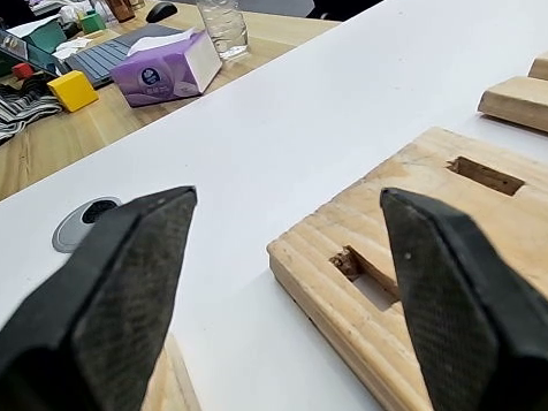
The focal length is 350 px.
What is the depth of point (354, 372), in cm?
14.6
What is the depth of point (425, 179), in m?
0.199
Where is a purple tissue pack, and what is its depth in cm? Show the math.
Location: (174, 70)
Opposite edges: (120, 88), (218, 56)
Apparent span = √((218 − 120)² + (88 − 56)²) = 103 px
Real span ≈ 14.2 cm
Distance = focal length × real span / apparent span = 350 × 14.2 / 103 = 48.3 cm
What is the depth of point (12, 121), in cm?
53.5
